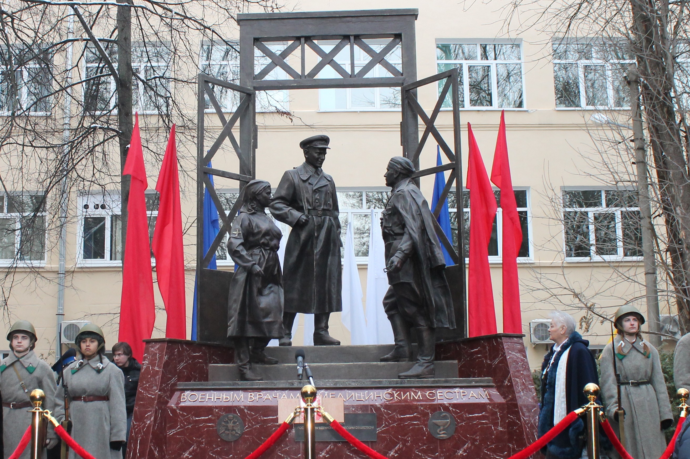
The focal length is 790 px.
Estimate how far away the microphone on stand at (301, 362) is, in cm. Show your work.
Opposite edges: (298, 349), (302, 379)
Real size ≈ 25.8 cm
Apparent size = √((302 − 298)² + (379 − 349)²) = 30 px
Distance from the camera = focal length × real size ÷ apparent size = 790 × 25.8 ÷ 30 = 679.4 cm
